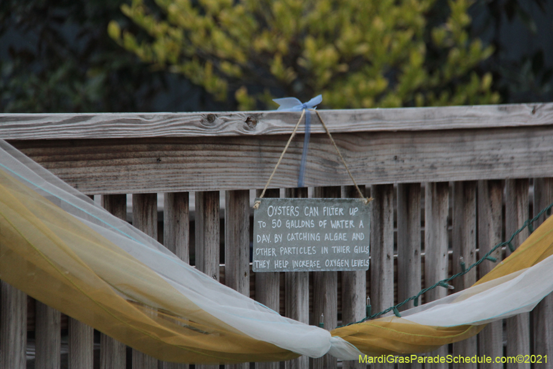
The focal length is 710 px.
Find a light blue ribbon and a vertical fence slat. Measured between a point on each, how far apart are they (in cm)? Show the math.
Light blue ribbon: pixel (300, 107), depth ~ 105.7 cm
Vertical fence slat: pixel (408, 241), depth ~ 111.9 cm
Offset in the image plane ~ 26.9 cm
Depth offset = 111.9 - 105.7 = 6.2 cm
Total distance = sqrt(offset in the image plane**2 + depth offset**2) = sqrt(26.9**2 + 6.2**2) = 27.6 cm
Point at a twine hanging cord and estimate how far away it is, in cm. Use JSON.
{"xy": [286, 147], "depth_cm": 103.8}
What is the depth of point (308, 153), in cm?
105.4
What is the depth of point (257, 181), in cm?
103.7
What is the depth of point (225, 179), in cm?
102.6
